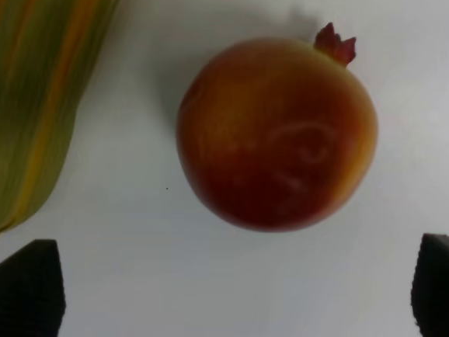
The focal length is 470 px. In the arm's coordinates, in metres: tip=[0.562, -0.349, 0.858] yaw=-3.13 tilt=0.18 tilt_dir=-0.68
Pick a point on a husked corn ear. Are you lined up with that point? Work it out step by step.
Husked corn ear: pixel (39, 81)
Spot straight below the gripper: (256, 203)
Error right in the image ≈ -0.092 m
Error up in the image ≈ 0.034 m
Image right, in the arm's axes = (cos(yaw), sin(yaw)) = (cos(-3.13), sin(-3.13)) = (-1.000, -0.012)
Image up, in the arm's axes = (-sin(yaw), cos(yaw)) = (0.012, -1.000)
Move = error right · image right + error up · image up = -0.092 · (-1.000, -0.012) + 0.034 · (0.012, -1.000) = (0.092, -0.033) m
Goal = tip + move = (0.562, -0.349) + (0.092, -0.033) = (0.654, -0.382) m
Distance to move = √(0.092² + (-0.033)²) = 0.098 m
Lined up (within 0.02 m)? 0.098 ≥ 0.02, so no
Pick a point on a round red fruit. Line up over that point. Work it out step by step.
Round red fruit: pixel (276, 133)
Spot straight below the gripper: (256, 203)
Error right in the image ≈ 0.006 m
Error up in the image ≈ 0.025 m
Image right, in the arm's axes = (cos(yaw), sin(yaw)) = (cos(-3.13), sin(-3.13)) = (-1.000, -0.012)
Image up, in the arm's axes = (-sin(yaw), cos(yaw)) = (0.012, -1.000)
Move = error right · image right + error up · image up = 0.006 · (-1.000, -0.012) + 0.025 · (0.012, -1.000) = (-0.006, -0.025) m
Goal = tip + move = (0.562, -0.349) + (-0.006, -0.025) = (0.556, -0.374) m
Distance to move = √((-0.006)² + (-0.025)²) = 0.026 m
Lined up already (within 0.02 m)? 0.026 ≥ 0.02, so no
